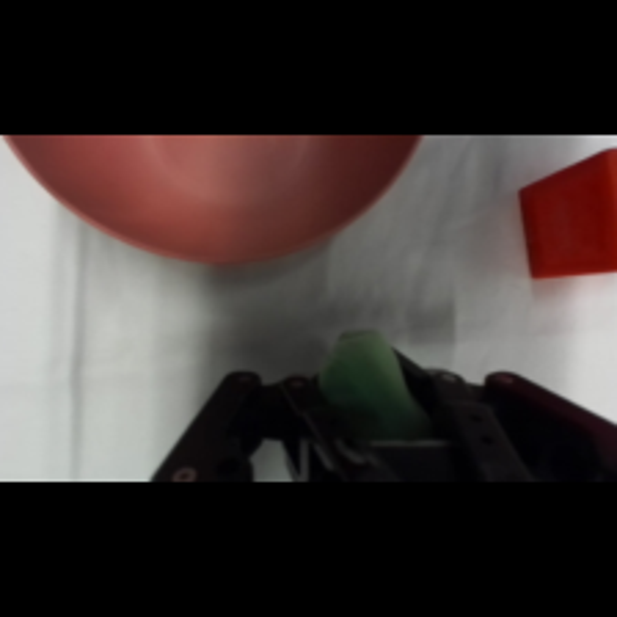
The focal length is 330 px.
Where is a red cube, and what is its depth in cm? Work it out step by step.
Pixel: (571, 213)
Edge pixels: (568, 169), (568, 274)
Size in the image = 274 - 169 = 105 px
Physical size ≈ 5.2 cm
Depth = focal length * physical size / size in the image = 330 * 5.2 / 105 = 16.3 cm
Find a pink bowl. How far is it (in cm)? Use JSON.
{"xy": [207, 194], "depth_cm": 18.0}
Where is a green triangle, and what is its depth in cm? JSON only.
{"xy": [362, 378], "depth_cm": 11.6}
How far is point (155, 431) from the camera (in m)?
0.18
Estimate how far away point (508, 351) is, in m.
0.20
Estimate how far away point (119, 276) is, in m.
0.18
